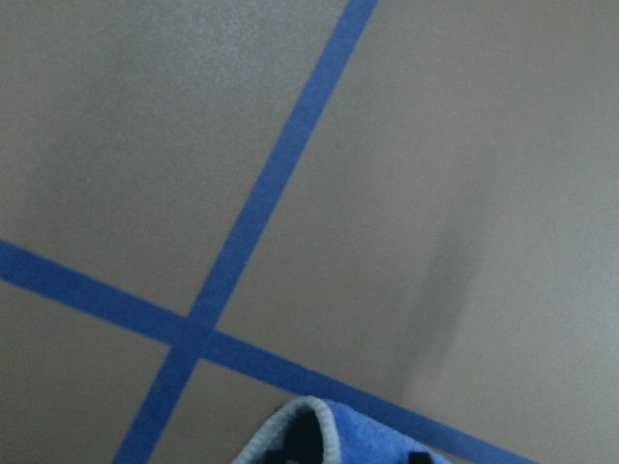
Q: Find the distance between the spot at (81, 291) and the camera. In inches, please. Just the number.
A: 5.2
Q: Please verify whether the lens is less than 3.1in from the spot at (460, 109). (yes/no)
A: no
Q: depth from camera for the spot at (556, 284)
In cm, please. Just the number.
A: 21.0
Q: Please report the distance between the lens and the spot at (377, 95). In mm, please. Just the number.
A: 170
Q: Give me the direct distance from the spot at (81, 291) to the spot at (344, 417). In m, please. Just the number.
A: 0.093
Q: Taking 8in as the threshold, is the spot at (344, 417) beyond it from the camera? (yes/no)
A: no
